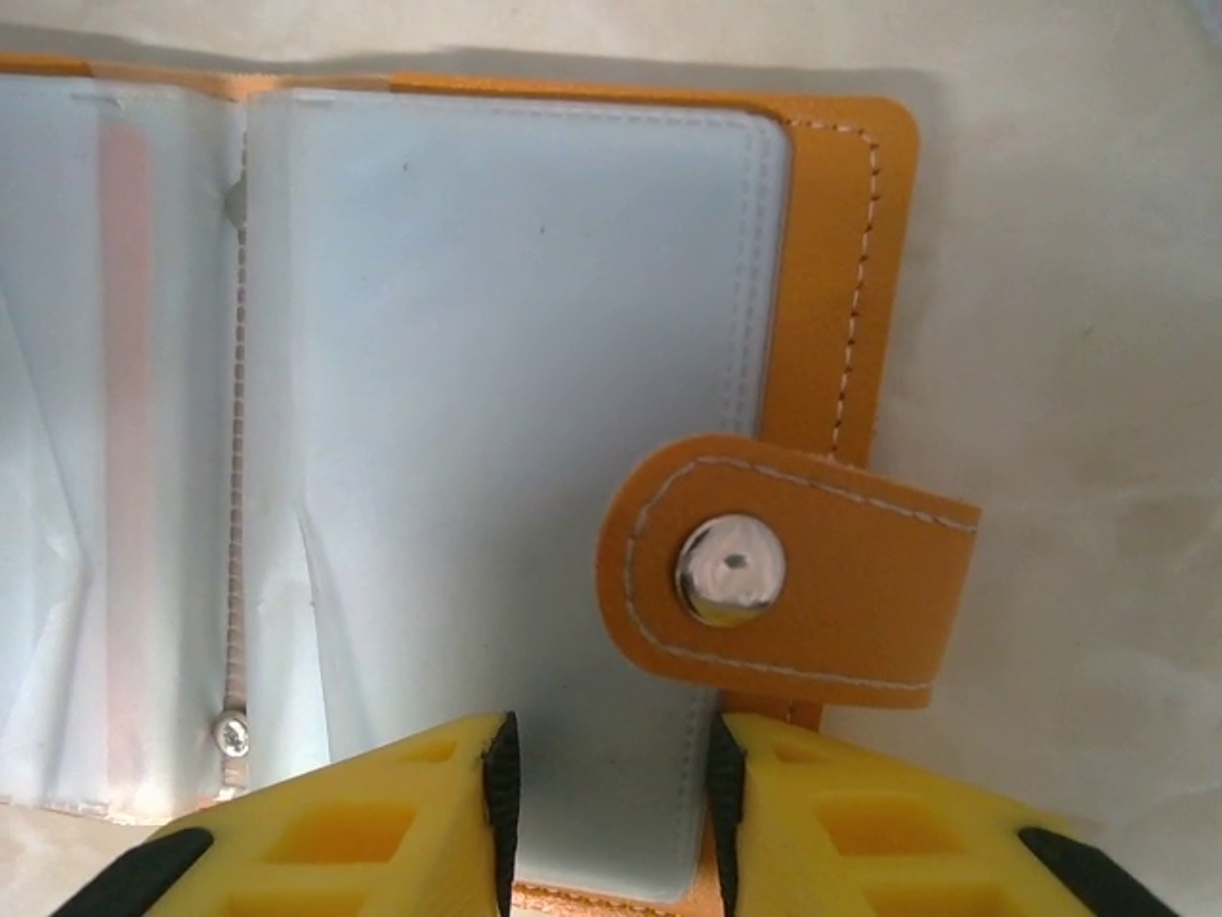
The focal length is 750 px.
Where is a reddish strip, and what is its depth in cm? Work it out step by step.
Position in the image: (125, 383)
Edges: (124, 124), (133, 781)
Size in the image = √((133 − 124)² + (781 − 124)²) = 657 px
Actual size ≈ 8.6 cm
Depth = focal length × actual size / size in the image = 750 × 8.6 / 657 = 9.8 cm
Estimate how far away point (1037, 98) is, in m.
0.080
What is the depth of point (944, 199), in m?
0.083
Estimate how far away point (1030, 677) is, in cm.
8.8
